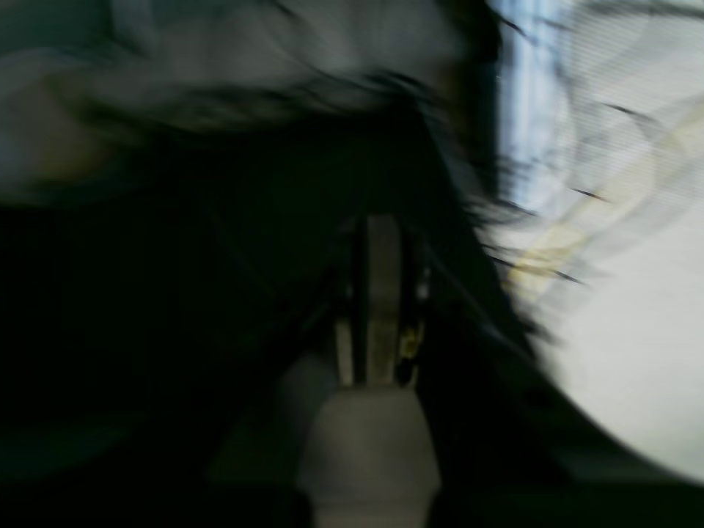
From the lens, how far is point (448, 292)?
8.6 cm

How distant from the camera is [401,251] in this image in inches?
3.77

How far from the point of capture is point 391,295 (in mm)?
92

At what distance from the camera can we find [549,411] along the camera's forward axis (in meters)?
0.057

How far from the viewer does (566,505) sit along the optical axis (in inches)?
1.49

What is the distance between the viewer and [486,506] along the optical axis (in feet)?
0.127

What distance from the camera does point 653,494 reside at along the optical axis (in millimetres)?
38

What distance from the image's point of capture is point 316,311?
0.085m
